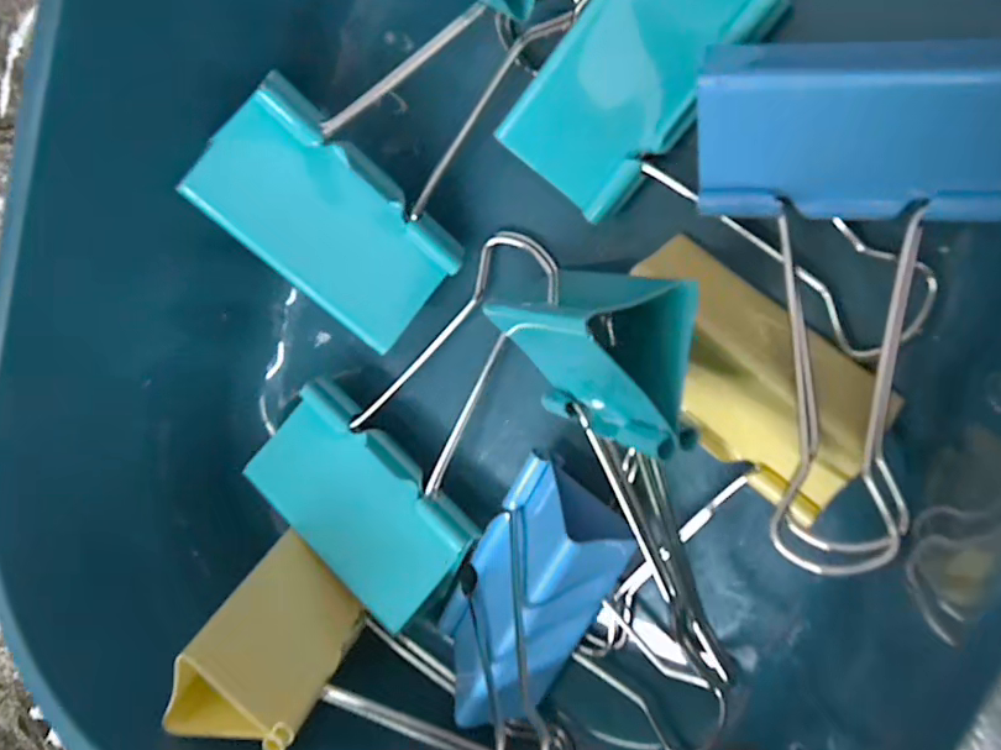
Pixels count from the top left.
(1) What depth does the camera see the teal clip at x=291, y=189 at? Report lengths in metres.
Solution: 0.161 metres from the camera.
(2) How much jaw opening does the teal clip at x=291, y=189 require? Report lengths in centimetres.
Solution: 2.8 centimetres
